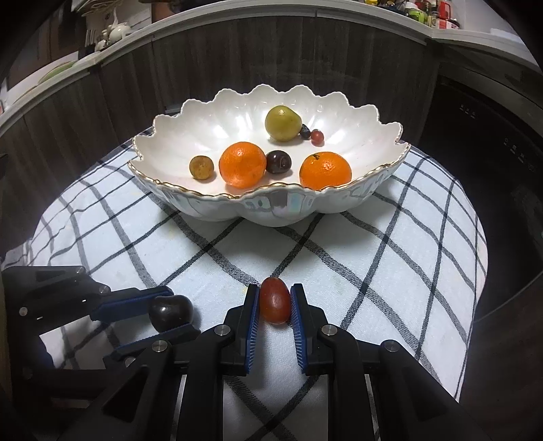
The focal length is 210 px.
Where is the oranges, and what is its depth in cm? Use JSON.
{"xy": [242, 165], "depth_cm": 16.8}
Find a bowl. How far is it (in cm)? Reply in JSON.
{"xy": [271, 213], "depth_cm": 12.1}
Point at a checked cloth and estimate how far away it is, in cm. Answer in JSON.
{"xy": [390, 271], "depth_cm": 14.0}
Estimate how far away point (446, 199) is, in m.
0.19
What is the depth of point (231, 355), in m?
0.07
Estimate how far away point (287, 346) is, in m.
0.11
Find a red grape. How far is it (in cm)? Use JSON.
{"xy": [275, 300], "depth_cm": 11.2}
